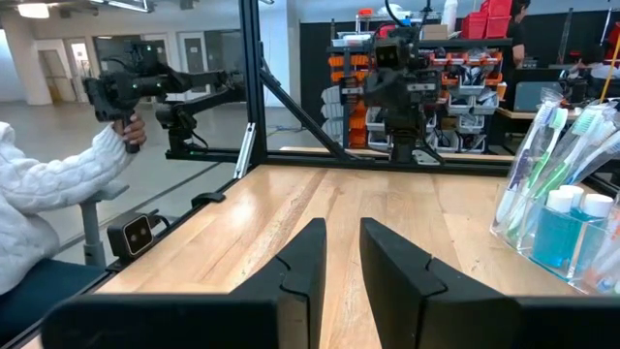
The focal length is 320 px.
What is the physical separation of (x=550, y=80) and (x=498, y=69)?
34.1cm

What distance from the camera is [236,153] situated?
85.8cm

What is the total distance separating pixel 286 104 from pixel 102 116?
37.4 cm

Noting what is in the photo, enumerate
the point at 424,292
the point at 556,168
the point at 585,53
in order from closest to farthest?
the point at 424,292 → the point at 556,168 → the point at 585,53

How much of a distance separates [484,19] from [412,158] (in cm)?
183.5

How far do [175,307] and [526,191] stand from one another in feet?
1.65

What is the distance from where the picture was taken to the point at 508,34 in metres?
2.02

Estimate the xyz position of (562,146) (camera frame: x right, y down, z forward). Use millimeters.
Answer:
(325, -38, 402)

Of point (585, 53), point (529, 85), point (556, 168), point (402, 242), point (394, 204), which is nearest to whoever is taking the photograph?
point (402, 242)

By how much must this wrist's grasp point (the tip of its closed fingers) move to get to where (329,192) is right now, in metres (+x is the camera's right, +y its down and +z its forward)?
(0.026, 0.014, 0.521)

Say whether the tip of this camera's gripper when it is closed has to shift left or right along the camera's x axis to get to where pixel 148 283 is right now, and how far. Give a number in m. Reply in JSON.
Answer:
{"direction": "left", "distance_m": 0.203}

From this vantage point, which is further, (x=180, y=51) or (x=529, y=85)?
(x=180, y=51)

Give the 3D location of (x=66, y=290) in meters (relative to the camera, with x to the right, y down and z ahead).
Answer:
(-0.492, 0.229, 0.620)

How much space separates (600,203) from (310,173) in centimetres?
51.7

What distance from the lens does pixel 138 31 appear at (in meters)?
4.58

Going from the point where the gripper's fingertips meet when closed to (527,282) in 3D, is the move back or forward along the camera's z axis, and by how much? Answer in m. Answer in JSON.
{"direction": "forward", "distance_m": 0.250}

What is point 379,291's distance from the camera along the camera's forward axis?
0.08 m

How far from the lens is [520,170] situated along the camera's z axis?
430 mm

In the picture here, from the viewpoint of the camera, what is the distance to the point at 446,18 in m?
2.22

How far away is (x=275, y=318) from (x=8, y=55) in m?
6.09

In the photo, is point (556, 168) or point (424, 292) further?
point (556, 168)

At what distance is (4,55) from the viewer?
164.52 inches

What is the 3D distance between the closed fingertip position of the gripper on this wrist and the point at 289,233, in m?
0.38

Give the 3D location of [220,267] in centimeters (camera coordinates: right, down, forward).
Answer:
(-11.7, 11.6, 39.9)

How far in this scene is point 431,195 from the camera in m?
0.60

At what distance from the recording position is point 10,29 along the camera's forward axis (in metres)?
4.12

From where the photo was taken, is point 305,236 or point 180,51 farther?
point 180,51
